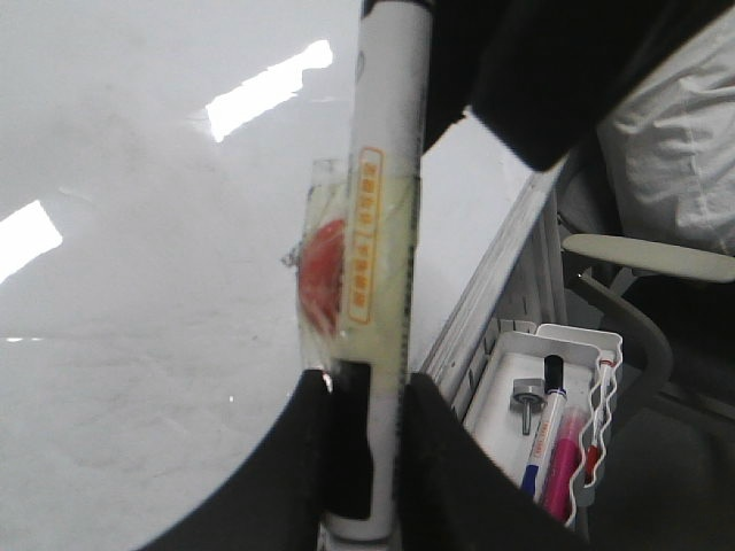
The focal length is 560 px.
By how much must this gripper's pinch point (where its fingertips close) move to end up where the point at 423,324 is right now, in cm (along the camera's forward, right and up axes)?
(17.8, 2.9, -0.4)

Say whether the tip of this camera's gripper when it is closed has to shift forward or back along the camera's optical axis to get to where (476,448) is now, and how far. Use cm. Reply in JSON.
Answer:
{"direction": "back", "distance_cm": 3.1}

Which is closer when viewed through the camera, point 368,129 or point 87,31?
point 368,129

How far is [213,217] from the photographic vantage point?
0.27 meters

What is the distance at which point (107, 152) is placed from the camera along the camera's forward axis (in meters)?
0.26

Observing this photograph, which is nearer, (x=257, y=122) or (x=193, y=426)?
(x=193, y=426)

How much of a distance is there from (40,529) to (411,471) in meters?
0.14

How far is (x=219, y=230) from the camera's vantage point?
264 millimetres

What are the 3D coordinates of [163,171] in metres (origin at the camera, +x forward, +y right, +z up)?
(0.267, -0.096, 0.038)

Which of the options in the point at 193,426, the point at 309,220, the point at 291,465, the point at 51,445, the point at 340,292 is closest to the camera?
the point at 291,465

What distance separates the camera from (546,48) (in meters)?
0.10

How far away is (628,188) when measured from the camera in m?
0.83

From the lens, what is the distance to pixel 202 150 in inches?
11.33

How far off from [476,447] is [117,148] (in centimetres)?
23.2

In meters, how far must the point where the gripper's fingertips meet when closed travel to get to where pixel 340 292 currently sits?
0.03

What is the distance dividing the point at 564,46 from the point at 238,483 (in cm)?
9.2

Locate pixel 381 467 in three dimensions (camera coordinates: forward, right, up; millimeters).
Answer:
(95, 2, -36)

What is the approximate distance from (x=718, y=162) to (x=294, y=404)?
801 millimetres

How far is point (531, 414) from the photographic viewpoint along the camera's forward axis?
0.45m

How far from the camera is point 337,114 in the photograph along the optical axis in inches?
14.33

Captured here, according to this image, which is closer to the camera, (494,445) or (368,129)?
(368,129)

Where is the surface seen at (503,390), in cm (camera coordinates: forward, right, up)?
(47.5, 11.3, -11.6)

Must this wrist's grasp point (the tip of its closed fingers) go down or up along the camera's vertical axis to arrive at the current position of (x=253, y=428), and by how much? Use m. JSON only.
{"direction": "down", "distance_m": 0.034}

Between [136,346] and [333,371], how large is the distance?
0.14 m

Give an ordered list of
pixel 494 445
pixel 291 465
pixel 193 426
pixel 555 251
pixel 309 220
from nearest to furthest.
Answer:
1. pixel 291 465
2. pixel 309 220
3. pixel 193 426
4. pixel 494 445
5. pixel 555 251

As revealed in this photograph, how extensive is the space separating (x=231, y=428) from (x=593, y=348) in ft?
1.18

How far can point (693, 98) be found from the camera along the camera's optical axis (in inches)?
28.94
